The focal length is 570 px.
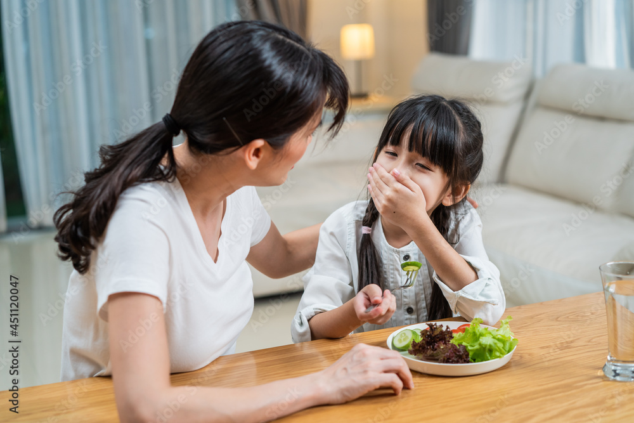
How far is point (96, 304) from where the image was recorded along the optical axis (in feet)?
3.34

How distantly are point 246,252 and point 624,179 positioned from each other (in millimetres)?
2155

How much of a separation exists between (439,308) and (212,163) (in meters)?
0.66

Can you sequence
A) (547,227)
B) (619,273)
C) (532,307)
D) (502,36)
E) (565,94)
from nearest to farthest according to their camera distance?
(619,273)
(532,307)
(547,227)
(565,94)
(502,36)

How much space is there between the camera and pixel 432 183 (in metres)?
1.28

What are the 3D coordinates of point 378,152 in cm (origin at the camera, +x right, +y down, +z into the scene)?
(15, -14, 138)

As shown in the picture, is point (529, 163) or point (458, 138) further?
point (529, 163)

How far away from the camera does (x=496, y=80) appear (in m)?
3.46

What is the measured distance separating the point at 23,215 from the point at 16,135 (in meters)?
0.67

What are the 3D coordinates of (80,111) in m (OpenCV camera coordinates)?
(-1.74, -0.74, 4.21)

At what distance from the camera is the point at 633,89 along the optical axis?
8.91ft

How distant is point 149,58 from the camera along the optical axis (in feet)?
14.7

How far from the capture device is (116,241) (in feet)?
2.83

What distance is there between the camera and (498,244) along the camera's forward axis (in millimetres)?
2502

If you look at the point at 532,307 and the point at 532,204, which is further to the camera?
the point at 532,204

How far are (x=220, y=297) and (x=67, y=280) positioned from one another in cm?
262

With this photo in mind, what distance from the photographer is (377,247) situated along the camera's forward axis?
1.38m

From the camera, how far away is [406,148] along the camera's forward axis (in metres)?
1.29

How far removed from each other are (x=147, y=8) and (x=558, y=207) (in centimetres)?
332

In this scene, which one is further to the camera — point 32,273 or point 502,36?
point 502,36

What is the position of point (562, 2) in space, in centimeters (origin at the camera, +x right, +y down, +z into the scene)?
(150, -127, 349)

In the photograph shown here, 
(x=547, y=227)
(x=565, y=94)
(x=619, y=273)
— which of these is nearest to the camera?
(x=619, y=273)

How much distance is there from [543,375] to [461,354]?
0.46 ft
